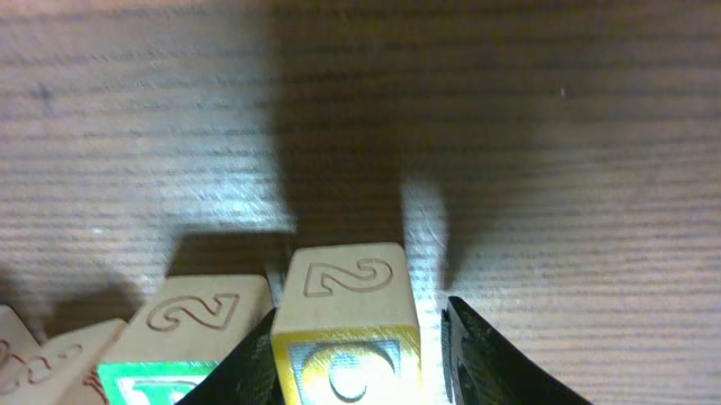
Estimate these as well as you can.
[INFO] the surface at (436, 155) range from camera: 3.4 inches.
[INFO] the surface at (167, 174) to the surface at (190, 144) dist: 0.4 inches.
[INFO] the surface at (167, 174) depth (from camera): 3.6 inches.
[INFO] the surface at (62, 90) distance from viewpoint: 3.2 inches.
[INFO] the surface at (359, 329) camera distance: 2.8 inches.
